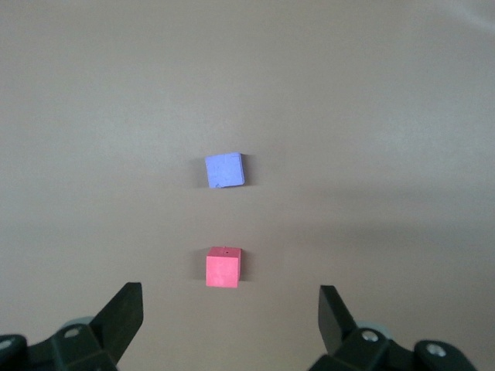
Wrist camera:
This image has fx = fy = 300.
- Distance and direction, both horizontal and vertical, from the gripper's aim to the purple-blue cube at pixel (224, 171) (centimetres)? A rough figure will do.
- 4 cm left, 6 cm up
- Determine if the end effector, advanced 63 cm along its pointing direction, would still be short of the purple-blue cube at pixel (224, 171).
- no
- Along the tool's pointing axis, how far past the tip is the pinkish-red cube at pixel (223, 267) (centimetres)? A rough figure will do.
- 39 cm
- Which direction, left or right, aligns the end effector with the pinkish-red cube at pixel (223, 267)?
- left
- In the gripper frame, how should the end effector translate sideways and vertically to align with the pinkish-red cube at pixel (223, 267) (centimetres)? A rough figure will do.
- 4 cm left, 12 cm down
